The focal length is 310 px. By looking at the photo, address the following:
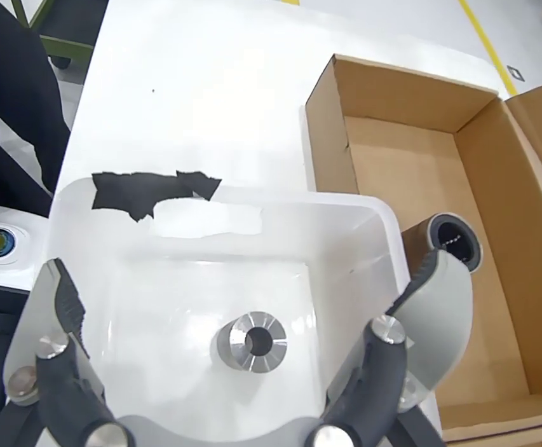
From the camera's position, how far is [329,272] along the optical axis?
0.252m

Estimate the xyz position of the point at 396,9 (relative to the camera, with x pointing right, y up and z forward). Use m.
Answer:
(0.720, 1.232, 1.835)

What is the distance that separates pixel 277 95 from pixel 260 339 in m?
0.279

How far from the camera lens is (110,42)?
319mm

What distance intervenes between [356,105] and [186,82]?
0.189m

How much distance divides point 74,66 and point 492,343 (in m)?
1.346

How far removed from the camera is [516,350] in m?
0.305

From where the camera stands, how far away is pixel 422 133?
1.294 ft

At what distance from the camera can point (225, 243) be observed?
9.24 inches

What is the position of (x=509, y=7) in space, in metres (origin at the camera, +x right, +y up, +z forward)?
(1.837, 1.658, 2.438)

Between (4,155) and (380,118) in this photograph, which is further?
(4,155)

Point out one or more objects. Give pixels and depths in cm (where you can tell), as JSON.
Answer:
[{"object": "silver sleeve", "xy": [252, 350], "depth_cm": 18.5}, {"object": "clear tub", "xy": [142, 298]}, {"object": "bench", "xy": [194, 74], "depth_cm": 33.5}]

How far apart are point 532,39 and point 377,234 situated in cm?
309.3

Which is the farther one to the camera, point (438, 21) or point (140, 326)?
point (438, 21)

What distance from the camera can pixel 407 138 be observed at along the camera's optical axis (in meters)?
0.382

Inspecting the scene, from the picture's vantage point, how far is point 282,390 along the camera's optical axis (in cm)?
22.7

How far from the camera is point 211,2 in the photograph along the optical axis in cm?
39.3

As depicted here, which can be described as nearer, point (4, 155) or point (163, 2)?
point (163, 2)
